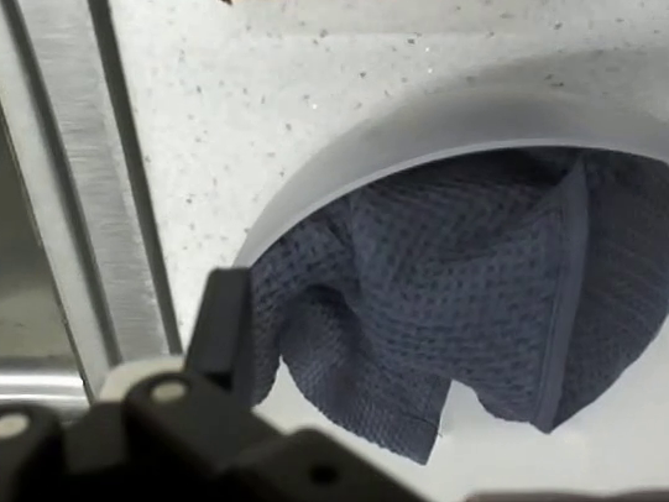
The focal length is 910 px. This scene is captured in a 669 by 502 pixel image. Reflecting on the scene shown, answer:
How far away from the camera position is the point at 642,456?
36.8 cm

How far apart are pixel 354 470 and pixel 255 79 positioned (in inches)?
9.80

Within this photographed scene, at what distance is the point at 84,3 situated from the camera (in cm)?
30.7

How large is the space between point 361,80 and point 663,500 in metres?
0.24

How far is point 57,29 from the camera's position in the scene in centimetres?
31.4

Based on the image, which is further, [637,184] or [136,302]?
[136,302]

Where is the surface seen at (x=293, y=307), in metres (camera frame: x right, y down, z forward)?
(-0.015, 0.020, 0.330)

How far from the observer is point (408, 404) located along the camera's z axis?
1.225 feet

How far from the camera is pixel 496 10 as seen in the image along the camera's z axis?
1.004 ft

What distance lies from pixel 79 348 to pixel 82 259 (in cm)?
5.3

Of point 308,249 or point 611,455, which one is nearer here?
point 308,249

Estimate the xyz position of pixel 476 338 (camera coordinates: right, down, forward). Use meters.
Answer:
(0.047, 0.029, 0.303)

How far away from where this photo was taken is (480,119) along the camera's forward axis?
0.28m

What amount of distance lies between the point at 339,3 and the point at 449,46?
42 millimetres

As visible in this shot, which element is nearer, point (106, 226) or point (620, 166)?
point (620, 166)

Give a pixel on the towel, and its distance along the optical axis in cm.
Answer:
(480, 283), 28.8 cm

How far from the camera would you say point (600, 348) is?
0.32 meters

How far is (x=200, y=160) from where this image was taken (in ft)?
1.15
